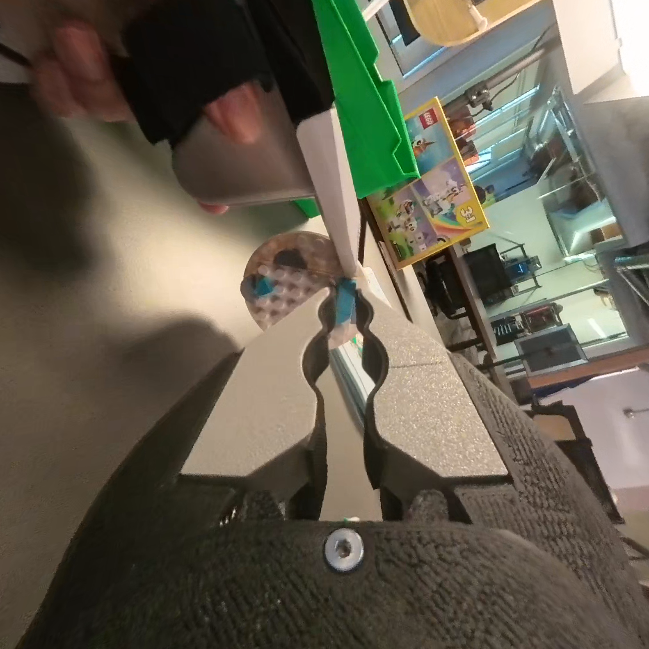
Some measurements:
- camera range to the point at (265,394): 0.08 meters
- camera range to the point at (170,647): 0.04 meters
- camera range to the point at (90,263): 0.13 meters
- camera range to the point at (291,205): 0.28 meters
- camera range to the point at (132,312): 0.14 meters
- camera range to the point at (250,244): 0.22 meters
